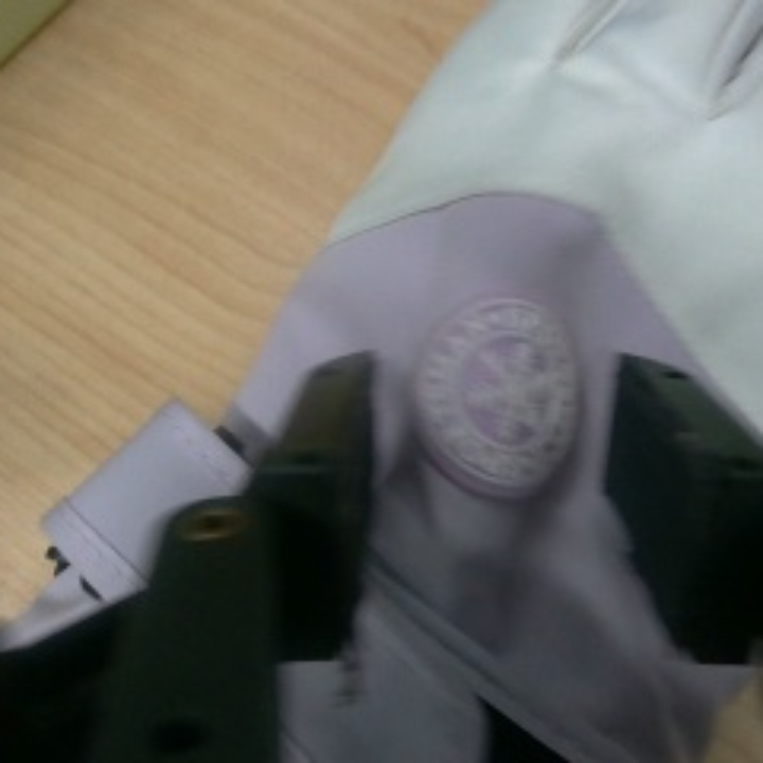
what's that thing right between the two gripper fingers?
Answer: a round embossed badge
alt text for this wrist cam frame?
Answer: Dark gripper jaws hover over a pale fabric or leather item on a wooden surface.
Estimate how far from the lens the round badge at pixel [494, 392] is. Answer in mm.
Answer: 92 millimetres
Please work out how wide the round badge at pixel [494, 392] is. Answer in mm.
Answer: 21 millimetres
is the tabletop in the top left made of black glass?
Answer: no, it's light wood grain
